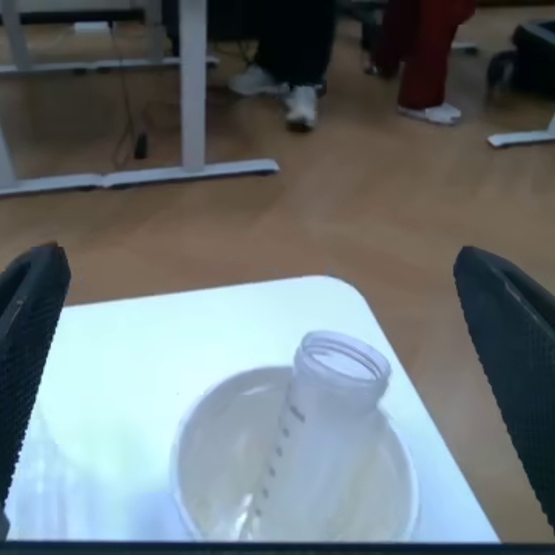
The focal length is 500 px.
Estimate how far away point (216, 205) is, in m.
1.587
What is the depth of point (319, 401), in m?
0.173
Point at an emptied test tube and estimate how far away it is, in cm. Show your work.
Location: (339, 380)
Endpoints: (278, 432), (360, 458)
Span in the image = √((360 - 278)² + (458 - 432)²) = 86 px
Physical span ≈ 2.9 cm
Depth = focal length × physical span / span in the image = 500 × 2.9 / 86 = 16.9 cm
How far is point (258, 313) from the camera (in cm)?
32.2
